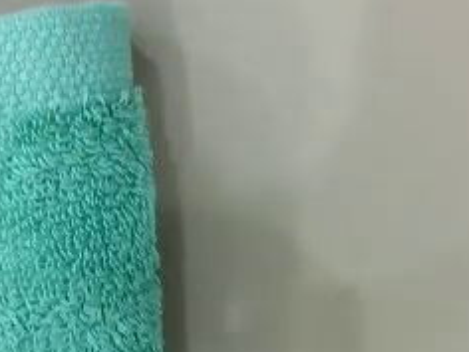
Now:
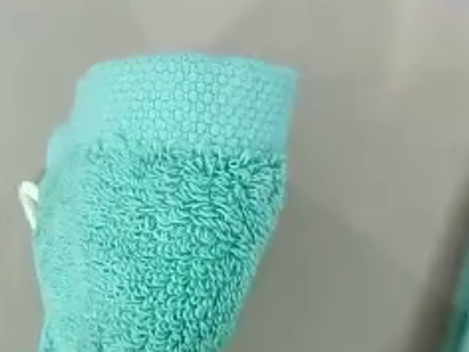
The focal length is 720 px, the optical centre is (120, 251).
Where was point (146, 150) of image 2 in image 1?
moved
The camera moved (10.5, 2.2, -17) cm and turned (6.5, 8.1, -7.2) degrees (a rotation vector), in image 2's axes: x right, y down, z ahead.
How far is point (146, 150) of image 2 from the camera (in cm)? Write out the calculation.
Match in image 1: it moved, so can't triangulate
Depth: about 12.6 cm
